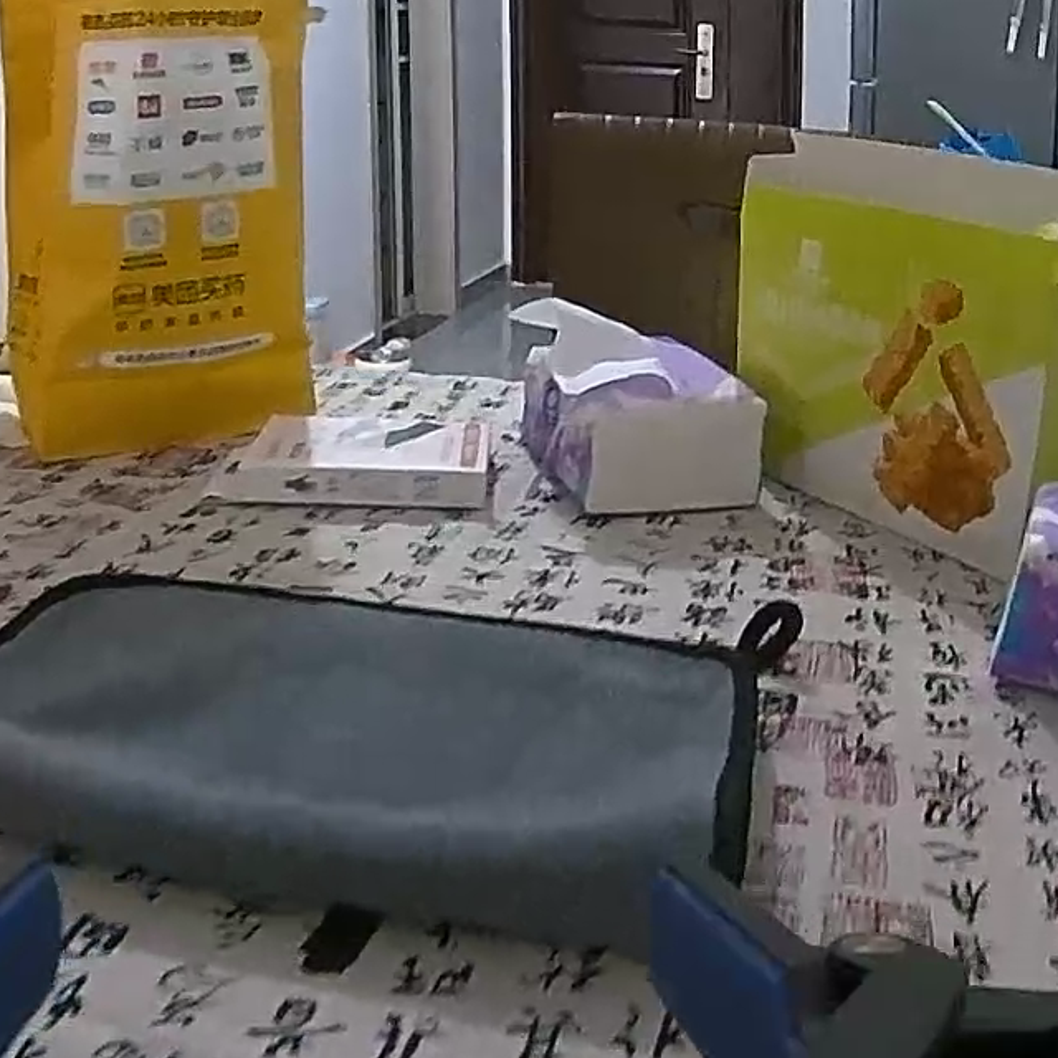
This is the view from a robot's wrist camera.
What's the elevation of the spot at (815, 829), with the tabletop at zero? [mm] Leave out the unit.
0
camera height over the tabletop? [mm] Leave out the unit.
237
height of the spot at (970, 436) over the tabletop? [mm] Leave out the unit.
61
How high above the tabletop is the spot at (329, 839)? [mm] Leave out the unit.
24
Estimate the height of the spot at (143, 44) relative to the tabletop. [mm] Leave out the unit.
241
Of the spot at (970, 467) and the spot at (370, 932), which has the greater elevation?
spot at (970, 467)
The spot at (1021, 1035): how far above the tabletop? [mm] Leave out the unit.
170
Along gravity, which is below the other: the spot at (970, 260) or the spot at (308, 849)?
spot at (308, 849)
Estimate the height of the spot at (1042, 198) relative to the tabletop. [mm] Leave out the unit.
179
